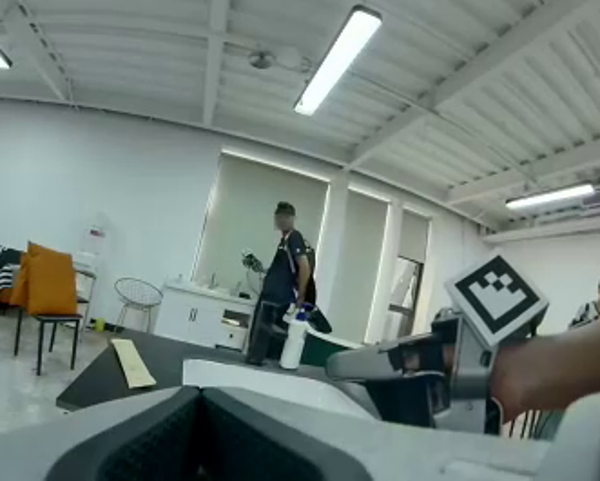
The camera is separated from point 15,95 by 2.2 m.
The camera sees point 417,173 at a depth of 4.2 m.
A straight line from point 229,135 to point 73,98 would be 2.2 m long.
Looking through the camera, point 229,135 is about 3.5 m away.
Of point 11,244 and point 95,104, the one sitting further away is point 95,104.
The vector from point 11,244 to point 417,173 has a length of 5.7 m.
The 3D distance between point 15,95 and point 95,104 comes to 1.4 m.
